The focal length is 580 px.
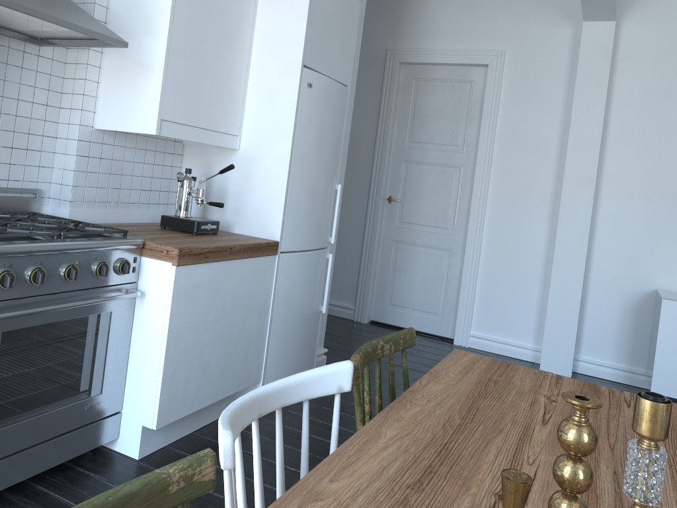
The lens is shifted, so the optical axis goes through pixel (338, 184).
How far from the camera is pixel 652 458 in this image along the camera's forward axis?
2.18 ft

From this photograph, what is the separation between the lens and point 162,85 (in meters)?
2.59

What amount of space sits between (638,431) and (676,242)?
13.6 feet

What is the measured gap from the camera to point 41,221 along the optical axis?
2.36 m

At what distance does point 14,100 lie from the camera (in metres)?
2.53

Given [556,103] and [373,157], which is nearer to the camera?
[556,103]

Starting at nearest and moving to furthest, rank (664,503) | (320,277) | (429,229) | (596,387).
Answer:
(664,503)
(596,387)
(320,277)
(429,229)

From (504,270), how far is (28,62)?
3.69 meters

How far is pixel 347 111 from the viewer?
3604 mm

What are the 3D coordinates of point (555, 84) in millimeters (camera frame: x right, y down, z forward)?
(1731, -793, 4640)

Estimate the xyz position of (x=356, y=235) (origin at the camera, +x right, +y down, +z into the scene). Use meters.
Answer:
(0.17, 0.47, 5.30)

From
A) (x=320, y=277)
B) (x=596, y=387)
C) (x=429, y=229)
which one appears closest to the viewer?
(x=596, y=387)

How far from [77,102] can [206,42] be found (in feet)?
2.16

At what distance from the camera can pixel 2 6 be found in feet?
6.71

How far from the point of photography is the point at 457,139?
5.01 m

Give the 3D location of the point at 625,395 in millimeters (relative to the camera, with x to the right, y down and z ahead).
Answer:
(830, 610, 1683)

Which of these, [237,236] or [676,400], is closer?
[237,236]

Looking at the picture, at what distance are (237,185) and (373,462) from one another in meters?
2.25

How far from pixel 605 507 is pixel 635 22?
13.9ft

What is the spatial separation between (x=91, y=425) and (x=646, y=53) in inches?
171

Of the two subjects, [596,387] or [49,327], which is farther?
[49,327]

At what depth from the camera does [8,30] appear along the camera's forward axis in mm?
2447

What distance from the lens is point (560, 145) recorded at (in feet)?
15.1
